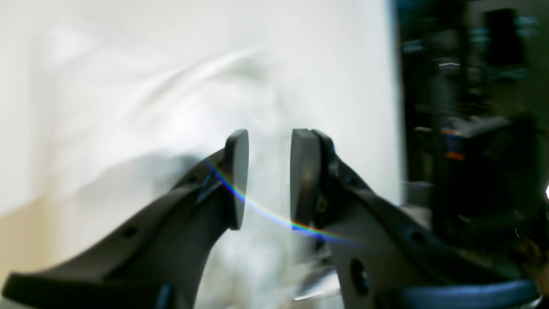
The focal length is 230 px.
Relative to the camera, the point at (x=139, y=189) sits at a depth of 17.7 cm.
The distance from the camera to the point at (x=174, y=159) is 19.8 cm.
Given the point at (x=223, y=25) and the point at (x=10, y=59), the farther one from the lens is the point at (x=223, y=25).
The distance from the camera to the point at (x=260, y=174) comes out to 26.3 cm.
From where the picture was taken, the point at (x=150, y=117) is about 18.6 cm away.
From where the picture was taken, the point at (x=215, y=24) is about 23.7 cm away.
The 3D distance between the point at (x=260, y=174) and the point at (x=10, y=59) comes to 20.5 cm.
